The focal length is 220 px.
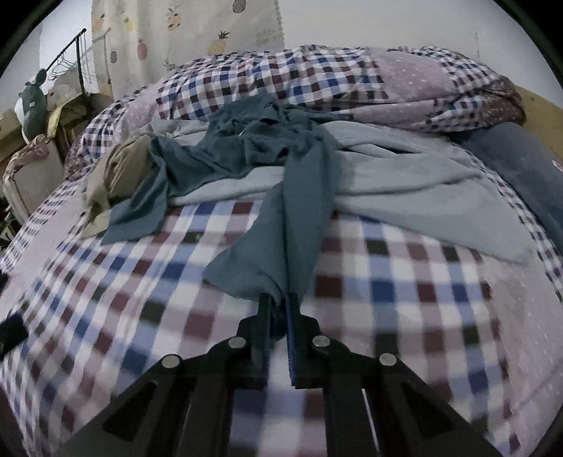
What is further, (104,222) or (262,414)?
(104,222)

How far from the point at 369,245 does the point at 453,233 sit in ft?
0.392

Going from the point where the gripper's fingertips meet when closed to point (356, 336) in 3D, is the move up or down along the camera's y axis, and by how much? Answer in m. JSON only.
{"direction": "down", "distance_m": 0.034}

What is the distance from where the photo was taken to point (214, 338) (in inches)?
5.80

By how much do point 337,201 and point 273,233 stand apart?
114 mm

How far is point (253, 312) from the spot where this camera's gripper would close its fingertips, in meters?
0.041

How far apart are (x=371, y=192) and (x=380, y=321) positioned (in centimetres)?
16.8

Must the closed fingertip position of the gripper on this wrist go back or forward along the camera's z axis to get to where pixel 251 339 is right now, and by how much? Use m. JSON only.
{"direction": "back", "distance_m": 0.047}

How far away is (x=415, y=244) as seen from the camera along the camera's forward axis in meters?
0.201

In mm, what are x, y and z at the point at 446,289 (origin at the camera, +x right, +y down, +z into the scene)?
(167, 45, 163)

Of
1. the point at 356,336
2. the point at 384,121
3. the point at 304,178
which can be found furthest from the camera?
the point at 384,121

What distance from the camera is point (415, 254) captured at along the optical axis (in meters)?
0.192

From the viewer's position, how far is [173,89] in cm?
46.0

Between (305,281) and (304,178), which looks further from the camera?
(304,178)

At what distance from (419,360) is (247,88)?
25.03 inches

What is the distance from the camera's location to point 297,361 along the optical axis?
2.79 inches

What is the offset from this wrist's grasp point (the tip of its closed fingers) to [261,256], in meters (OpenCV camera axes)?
(-0.012, -0.028, 0.023)

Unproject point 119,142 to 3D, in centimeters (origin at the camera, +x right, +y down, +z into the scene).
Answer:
(-53.0, -33.9, 52.0)

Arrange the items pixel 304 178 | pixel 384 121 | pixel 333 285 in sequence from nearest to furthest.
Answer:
1. pixel 333 285
2. pixel 304 178
3. pixel 384 121

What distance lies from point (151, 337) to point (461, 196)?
41.2 centimetres

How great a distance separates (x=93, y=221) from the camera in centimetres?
28.7

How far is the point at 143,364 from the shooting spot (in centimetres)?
12.9

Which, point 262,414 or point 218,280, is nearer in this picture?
point 262,414

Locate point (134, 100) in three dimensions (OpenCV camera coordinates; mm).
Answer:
(-515, -516, 521)

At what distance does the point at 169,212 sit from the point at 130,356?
0.197m

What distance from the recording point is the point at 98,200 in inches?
10.64

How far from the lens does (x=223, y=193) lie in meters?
0.269
